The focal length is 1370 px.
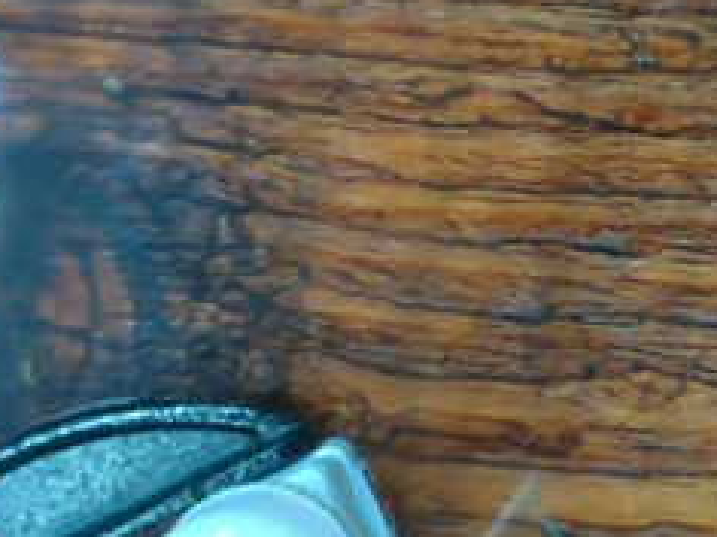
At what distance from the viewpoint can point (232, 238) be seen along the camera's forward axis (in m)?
0.44

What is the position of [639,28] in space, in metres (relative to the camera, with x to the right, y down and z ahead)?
(0.086, -0.075, 0.417)

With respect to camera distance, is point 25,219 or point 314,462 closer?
point 314,462

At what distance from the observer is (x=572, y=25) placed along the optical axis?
1.379ft

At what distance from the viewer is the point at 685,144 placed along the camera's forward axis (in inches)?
16.38

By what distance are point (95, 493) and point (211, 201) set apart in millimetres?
93

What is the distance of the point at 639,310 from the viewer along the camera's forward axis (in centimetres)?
41.9

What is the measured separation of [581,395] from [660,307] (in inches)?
1.45

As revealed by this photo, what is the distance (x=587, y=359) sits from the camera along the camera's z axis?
0.42 metres

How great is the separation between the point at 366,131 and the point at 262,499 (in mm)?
129

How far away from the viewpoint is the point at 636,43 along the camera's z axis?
0.42 m

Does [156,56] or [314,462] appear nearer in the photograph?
[314,462]

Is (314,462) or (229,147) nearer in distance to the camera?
(314,462)

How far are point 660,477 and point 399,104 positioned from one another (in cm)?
14.2

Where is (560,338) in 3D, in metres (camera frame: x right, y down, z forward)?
(0.062, 0.022, 0.423)

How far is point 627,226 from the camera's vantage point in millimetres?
419

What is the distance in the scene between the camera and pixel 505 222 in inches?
16.72

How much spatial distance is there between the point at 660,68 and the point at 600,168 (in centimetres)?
3.7

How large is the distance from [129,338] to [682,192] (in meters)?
0.18

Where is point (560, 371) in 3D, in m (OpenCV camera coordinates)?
(0.062, 0.032, 0.423)

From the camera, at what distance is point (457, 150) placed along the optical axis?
42.6 cm
